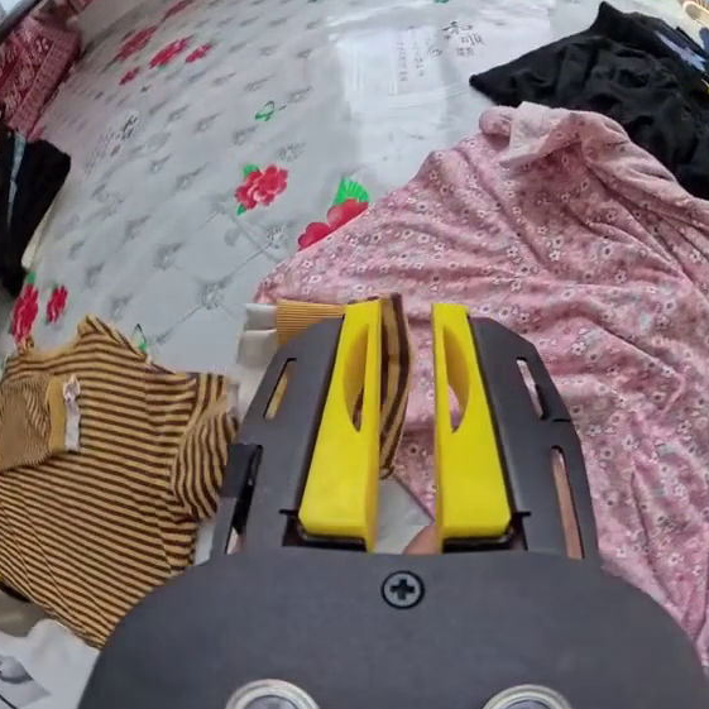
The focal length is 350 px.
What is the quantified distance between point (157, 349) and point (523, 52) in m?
0.877

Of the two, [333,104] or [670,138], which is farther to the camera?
[333,104]

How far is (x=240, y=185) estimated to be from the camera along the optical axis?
561mm

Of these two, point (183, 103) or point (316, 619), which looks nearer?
point (316, 619)

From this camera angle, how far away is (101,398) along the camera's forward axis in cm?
52.9

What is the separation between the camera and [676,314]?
0.262 meters

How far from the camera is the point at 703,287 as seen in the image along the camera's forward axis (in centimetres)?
24.8

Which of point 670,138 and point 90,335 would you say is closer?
point 670,138

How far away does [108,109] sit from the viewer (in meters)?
0.854

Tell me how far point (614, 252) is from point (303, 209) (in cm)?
43.2

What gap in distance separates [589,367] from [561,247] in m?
0.147

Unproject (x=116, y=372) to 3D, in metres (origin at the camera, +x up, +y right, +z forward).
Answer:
(-0.039, -0.406, 0.534)

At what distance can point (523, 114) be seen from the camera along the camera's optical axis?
1.269ft

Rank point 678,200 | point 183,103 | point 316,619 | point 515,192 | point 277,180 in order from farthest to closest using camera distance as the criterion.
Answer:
1. point 183,103
2. point 277,180
3. point 515,192
4. point 678,200
5. point 316,619

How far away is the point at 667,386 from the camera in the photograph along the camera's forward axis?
27.4 centimetres

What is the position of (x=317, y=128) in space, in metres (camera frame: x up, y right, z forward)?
(0.400, -0.072, 0.550)

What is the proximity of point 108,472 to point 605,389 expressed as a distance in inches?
27.40

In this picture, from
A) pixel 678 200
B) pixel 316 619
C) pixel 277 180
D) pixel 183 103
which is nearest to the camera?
pixel 316 619

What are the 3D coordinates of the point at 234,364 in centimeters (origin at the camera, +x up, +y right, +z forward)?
(-1.6, -16.5, 47.4)

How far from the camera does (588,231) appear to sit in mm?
344

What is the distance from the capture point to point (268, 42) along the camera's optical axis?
0.683 metres

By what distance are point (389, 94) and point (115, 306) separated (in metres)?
0.644

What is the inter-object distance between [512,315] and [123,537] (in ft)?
2.126
